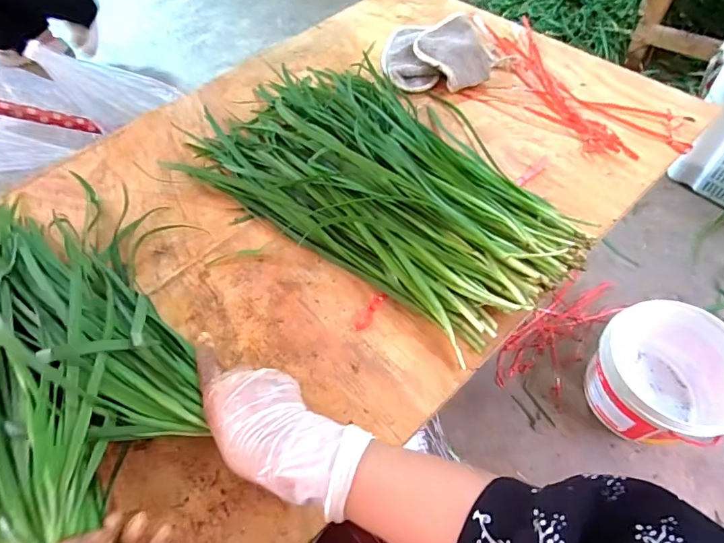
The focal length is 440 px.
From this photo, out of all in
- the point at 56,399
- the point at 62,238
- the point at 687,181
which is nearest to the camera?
the point at 56,399

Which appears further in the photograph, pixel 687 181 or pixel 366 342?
pixel 687 181

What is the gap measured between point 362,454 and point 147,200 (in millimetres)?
464

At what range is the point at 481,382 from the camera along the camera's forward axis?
92.6 cm

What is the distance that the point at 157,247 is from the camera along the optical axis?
1.753 ft

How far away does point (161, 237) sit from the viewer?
543 mm

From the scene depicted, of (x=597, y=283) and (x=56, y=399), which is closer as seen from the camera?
(x=56, y=399)

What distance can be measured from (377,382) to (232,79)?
0.585 meters

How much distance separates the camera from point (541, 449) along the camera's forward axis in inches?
33.65

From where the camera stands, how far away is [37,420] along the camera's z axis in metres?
0.334

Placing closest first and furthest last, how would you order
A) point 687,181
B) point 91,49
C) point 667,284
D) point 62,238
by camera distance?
point 62,238 < point 667,284 < point 687,181 < point 91,49

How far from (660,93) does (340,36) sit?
0.513 m

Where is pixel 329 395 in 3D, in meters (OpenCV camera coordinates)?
(-0.030, 0.117, 0.417)

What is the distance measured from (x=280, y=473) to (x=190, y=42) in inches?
81.50

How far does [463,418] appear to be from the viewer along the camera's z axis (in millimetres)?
904

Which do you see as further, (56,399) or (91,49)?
(91,49)

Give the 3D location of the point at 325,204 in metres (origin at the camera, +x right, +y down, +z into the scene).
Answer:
(-0.040, -0.075, 0.497)

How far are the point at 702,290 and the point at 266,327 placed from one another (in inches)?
42.34

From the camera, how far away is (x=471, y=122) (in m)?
0.613

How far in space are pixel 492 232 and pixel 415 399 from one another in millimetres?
176

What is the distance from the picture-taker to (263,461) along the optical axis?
292 millimetres

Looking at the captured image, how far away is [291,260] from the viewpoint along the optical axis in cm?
51.0

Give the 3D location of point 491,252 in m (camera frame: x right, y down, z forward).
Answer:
(0.122, -0.018, 0.412)
